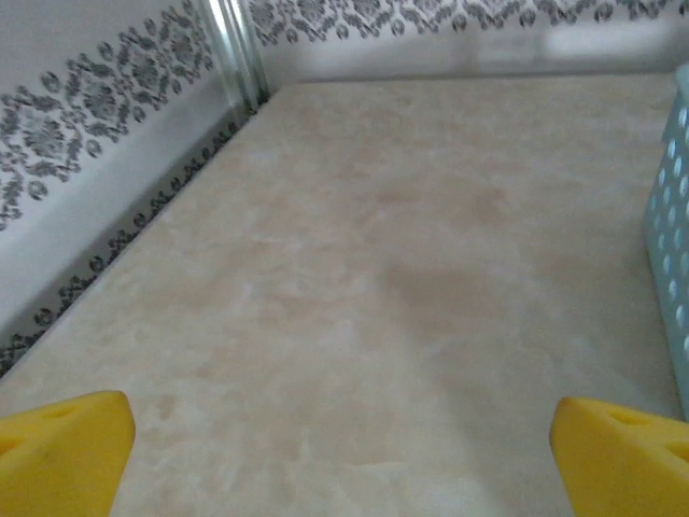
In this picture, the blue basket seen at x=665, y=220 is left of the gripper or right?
right
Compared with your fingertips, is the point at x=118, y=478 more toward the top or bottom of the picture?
bottom
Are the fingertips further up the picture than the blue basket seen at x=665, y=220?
no
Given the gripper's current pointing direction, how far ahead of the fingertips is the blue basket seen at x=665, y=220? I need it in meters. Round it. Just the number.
0.11
